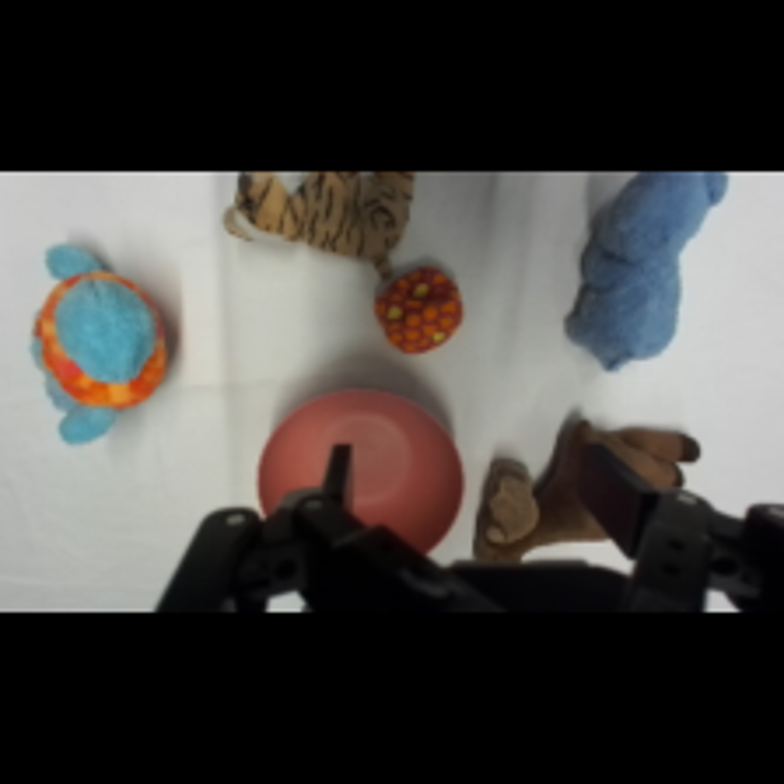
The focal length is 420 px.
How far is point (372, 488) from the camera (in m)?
0.418
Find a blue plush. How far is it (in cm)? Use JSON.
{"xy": [628, 309], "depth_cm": 33.2}
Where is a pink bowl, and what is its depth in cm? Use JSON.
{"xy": [407, 467], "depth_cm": 41.1}
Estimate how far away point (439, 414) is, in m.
0.408
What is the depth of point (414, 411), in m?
0.376
